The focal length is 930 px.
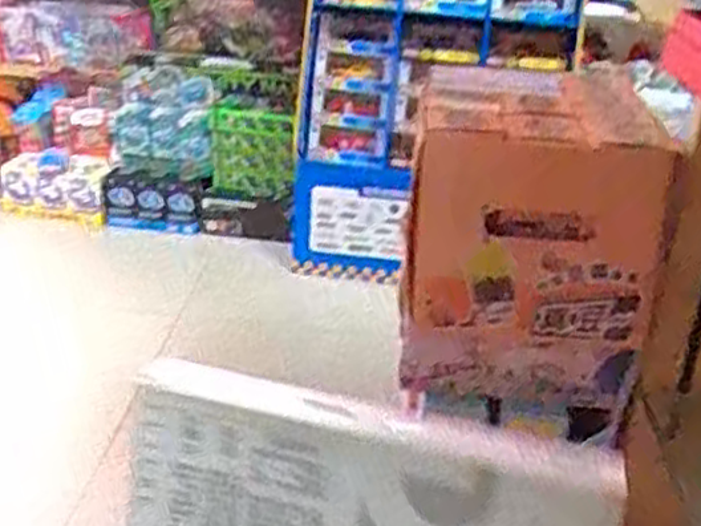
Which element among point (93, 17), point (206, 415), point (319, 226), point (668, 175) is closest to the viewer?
point (206, 415)

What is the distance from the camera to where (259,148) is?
2046 mm

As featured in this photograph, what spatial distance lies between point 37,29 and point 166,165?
1.493ft

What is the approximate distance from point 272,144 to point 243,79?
20.8 cm

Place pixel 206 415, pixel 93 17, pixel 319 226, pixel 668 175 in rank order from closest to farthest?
pixel 206 415, pixel 668 175, pixel 319 226, pixel 93 17

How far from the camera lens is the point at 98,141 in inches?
83.36

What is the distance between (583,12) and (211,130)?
0.833m

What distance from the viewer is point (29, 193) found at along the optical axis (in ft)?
7.021

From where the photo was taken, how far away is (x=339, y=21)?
5.919ft

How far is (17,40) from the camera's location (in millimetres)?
2186

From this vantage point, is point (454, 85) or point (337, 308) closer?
point (454, 85)

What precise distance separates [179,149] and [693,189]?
1.587 m

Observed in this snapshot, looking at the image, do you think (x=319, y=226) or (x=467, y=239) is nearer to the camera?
(x=467, y=239)

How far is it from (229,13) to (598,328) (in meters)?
1.538

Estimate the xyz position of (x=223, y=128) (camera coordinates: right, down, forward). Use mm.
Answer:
(-282, -300, 2069)

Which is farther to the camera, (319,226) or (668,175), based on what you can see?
(319,226)

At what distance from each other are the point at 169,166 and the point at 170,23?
318 mm

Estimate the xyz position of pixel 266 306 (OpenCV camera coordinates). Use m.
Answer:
(-0.186, 0.095, 2.049)

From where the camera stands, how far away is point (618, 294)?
0.725 meters

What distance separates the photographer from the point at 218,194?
6.963 ft

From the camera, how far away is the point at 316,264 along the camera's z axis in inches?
78.06

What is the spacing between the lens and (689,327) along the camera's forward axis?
73.5 centimetres

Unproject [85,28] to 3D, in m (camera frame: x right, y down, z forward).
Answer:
(-0.614, -0.543, 2.150)
